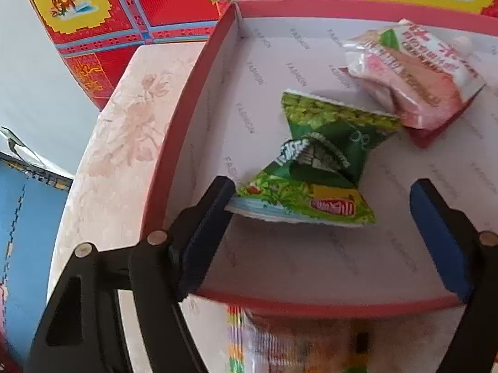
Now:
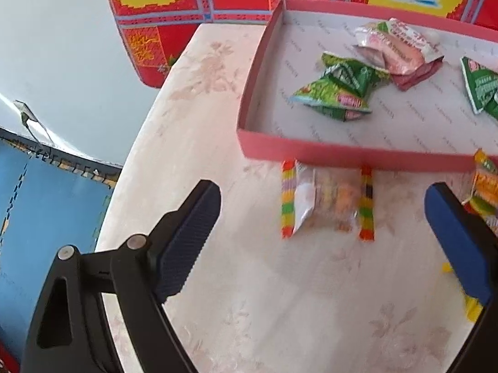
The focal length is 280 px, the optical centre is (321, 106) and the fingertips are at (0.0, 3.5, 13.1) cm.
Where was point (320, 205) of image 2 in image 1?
out of view
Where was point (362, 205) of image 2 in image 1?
[350, 365]
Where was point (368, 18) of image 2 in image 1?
[365, 20]
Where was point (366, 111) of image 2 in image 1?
[362, 221]
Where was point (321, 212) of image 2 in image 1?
out of view
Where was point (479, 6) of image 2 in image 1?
out of view
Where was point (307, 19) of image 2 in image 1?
[274, 28]
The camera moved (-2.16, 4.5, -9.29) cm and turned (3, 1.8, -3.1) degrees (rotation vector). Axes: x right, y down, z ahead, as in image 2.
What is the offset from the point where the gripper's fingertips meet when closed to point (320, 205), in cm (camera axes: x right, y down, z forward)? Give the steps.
Same point in image 1: out of view, so can't triangulate
Estimated depth: about 14.7 cm
Right of the camera: about 0.0 cm
Down from the camera: about 5.4 cm
From the fingertips = (right, down, depth) - fingertips = (0.0, 5.4, 14.7) - (0.0, 3.5, 13.1) = (0.0, 1.9, 1.6) cm
Between the fingers? no
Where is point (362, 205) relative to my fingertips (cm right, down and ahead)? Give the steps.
Same point in image 1: (350, 365)
Lens distortion: too large to triangulate
Estimated depth: about 16.0 cm
Right of the camera: about 2.5 cm
Down from the camera: about 6.0 cm
From the fingertips = (right, down, depth) - fingertips = (2.5, 6.0, 16.0) - (0.0, 3.5, 13.1) = (2.5, 2.5, 2.9) cm
Between the fingers? no
